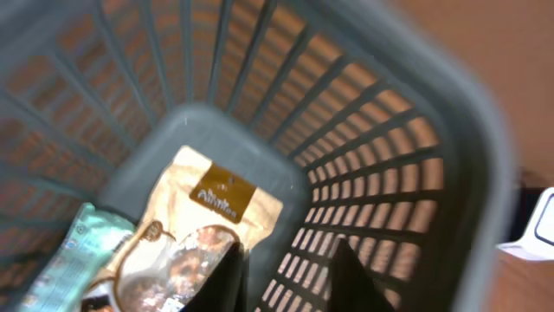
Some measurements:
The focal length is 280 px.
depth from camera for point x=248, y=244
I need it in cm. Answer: That's 36.6 centimeters.
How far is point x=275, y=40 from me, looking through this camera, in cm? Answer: Roughly 23.6 centimeters.
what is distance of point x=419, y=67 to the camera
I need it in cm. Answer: 19.1 centimeters, roughly.
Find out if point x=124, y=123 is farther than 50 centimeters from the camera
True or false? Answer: False
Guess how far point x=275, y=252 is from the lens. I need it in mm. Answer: Depth: 375 millimeters.
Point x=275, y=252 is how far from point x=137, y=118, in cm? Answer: Roughly 23.7 centimeters.
